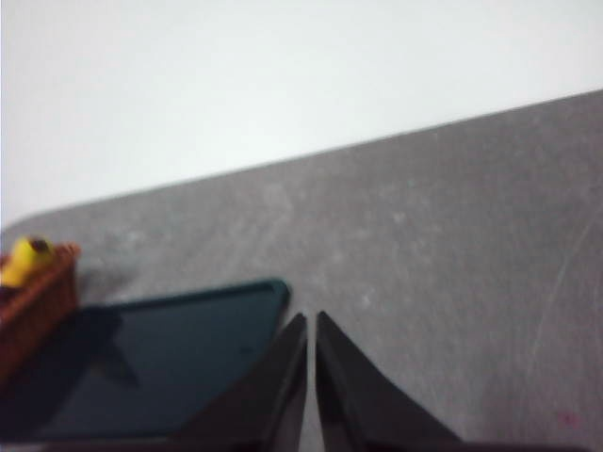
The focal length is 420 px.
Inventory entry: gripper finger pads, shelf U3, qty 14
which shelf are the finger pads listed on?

Shelf U3

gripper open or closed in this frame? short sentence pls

It looks nearly closed, with just a narrow gap between the tips.

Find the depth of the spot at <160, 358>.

The camera is 371 mm from the spot at <160, 358>.

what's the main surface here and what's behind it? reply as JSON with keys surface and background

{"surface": "grey speckled countertop", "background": "plain white wall"}

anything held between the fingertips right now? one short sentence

No, there's nothing visible between the fingertips.

